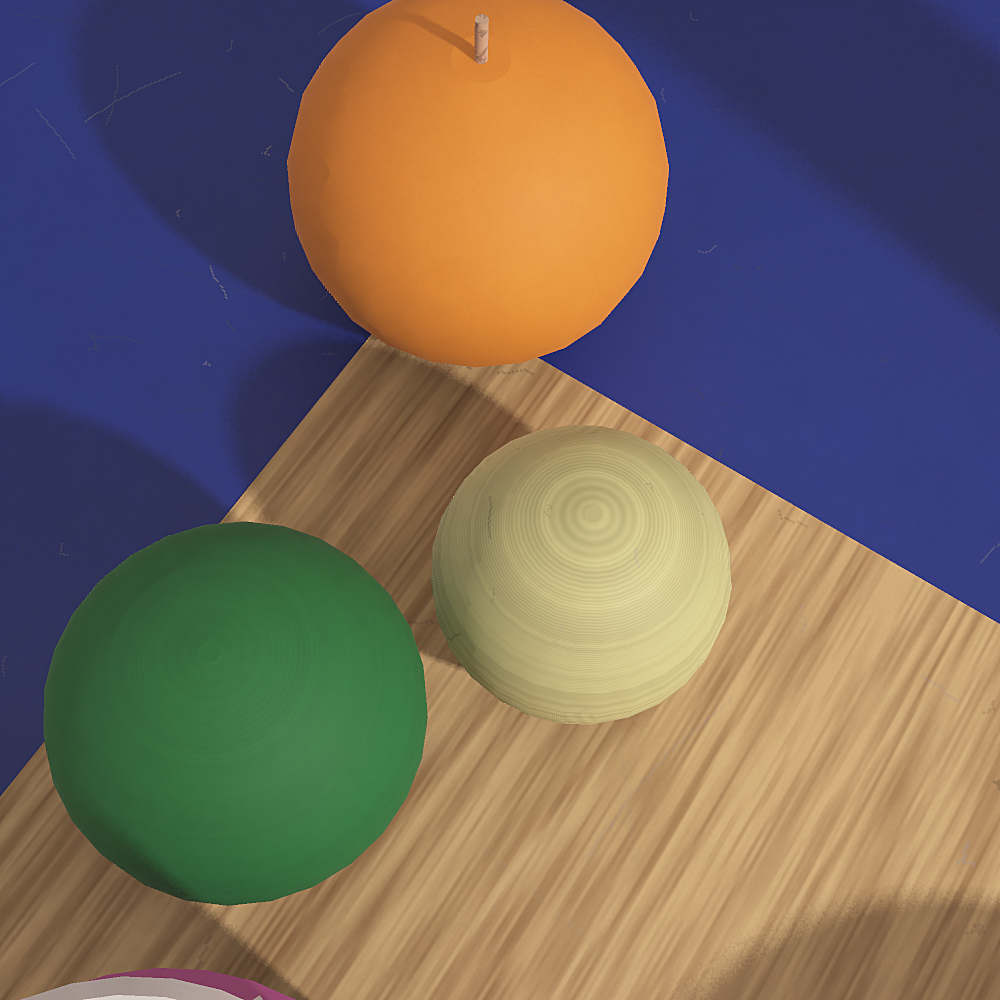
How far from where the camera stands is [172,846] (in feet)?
0.730

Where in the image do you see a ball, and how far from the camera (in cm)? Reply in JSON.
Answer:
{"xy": [235, 713], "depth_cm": 21.8}

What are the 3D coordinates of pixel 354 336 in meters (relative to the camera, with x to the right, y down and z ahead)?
(-0.033, -0.037, 0.321)

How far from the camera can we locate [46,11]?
35.7 centimetres

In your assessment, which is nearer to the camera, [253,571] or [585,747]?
[253,571]

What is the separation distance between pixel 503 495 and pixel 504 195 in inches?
2.20

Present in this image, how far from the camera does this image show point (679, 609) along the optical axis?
24.5 cm

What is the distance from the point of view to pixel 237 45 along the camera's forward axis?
35.4 centimetres

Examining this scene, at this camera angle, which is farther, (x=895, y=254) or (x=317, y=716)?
(x=895, y=254)

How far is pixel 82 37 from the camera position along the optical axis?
35.4 centimetres

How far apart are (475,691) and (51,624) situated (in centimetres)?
8.9

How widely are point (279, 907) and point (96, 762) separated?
63 millimetres

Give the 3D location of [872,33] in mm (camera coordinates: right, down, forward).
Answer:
(95, -120, 361)

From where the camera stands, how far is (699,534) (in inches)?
9.83

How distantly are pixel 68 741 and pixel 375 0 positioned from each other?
0.714 ft

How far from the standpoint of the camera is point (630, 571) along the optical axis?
241 millimetres

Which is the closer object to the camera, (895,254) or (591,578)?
(591,578)

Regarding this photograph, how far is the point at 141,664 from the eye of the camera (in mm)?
221
